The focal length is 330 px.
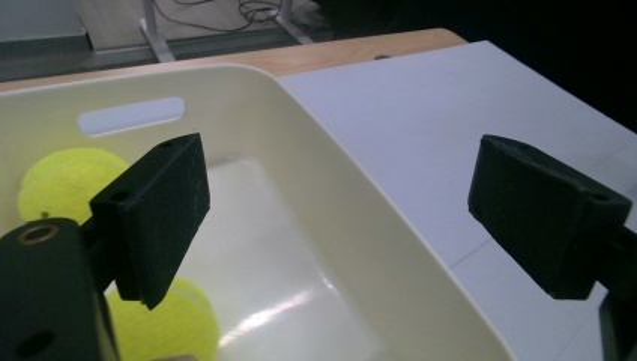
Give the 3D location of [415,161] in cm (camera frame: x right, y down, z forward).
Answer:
(10.7, -2.1, 35.9)

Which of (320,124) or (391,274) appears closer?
(391,274)

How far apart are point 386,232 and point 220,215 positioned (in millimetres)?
141

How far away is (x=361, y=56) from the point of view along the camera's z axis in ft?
1.789

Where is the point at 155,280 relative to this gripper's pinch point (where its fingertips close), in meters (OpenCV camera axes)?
(-0.041, 0.027, -0.036)

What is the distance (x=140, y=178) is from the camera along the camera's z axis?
0.073 meters

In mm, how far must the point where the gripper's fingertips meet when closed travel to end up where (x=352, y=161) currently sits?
98

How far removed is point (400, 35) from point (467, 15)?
89.4 centimetres

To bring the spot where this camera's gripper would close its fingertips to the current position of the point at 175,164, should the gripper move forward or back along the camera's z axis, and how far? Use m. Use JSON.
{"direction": "back", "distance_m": 0.027}

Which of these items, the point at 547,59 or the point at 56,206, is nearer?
the point at 56,206

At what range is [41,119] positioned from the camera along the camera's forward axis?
0.203 m

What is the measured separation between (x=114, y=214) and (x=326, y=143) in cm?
16.4

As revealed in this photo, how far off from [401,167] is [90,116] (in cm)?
30.2

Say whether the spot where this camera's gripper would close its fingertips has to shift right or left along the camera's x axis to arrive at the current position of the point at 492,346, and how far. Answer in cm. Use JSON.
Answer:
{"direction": "right", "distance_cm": 7.4}

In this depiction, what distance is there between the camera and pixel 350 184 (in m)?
0.210

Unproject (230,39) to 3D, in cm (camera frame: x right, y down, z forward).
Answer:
(-48.3, -77.5, 179.0)

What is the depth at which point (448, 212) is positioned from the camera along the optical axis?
31.9 cm

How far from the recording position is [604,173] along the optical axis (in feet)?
1.381

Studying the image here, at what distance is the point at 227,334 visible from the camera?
21.0 centimetres

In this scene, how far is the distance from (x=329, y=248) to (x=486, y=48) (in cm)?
57.8

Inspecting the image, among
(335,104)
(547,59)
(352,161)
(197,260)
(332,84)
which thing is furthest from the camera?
(547,59)

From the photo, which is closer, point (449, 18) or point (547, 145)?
point (547, 145)

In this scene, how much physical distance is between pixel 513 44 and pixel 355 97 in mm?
1071

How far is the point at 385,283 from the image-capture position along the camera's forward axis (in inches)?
8.05

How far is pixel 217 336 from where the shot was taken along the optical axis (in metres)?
0.189

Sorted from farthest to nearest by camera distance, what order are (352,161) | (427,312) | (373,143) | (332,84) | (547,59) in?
(547,59) > (332,84) > (373,143) > (352,161) > (427,312)

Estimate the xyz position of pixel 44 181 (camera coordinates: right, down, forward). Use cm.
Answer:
(-15.9, 0.0, 18.8)
